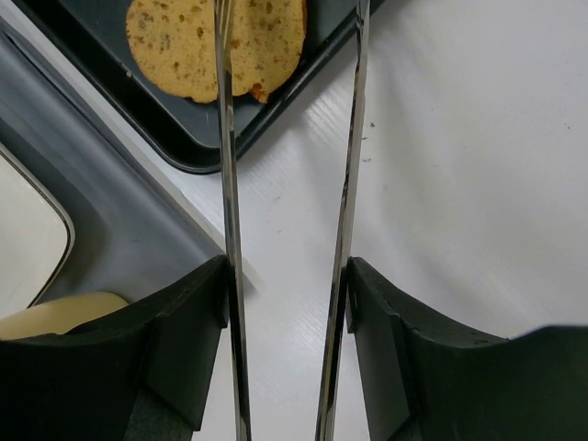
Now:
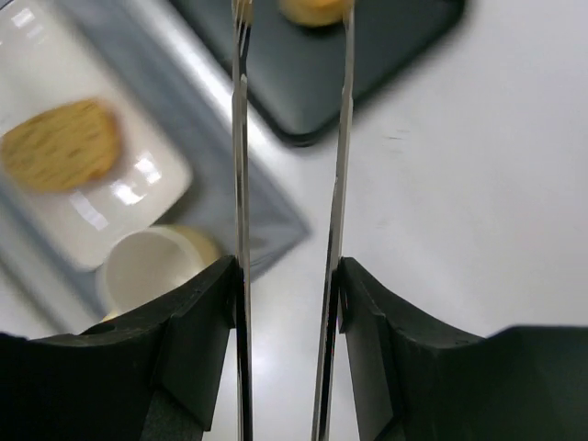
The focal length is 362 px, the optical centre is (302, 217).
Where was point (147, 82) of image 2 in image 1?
[7, 103]
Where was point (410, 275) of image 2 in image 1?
hidden
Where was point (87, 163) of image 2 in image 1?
out of view
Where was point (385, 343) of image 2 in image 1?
on the gripper
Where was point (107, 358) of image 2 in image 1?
on the gripper
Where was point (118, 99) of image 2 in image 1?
out of view
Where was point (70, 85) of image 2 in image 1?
out of view
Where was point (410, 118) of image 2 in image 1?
[383, 105]
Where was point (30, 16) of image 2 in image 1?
out of view
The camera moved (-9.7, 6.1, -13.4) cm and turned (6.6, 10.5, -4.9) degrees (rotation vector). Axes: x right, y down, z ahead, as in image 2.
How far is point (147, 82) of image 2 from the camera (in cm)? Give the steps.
Match in image 1: (7, 103)
Lens distortion: small
With the camera's turn undone = (7, 103) rotated by (-6.6, -10.5, 4.9) degrees = (-98, 99)
Parallax in x = -98 - 147 = -245 px
Pixels from centre = -98 - 302 = -400 px
Depth = (focal length × move right - pixels from centre × move ahead) / parallax = (362 × (-9.7) - (-400) × (-13.4)) / (-245) = (-3511.4 - 5360) / (-245) = -8871.4 / (-245) = 36.2 cm
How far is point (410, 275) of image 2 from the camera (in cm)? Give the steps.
Match in image 1: hidden, so can't triangulate
Depth by eye ≈ 37.4 cm
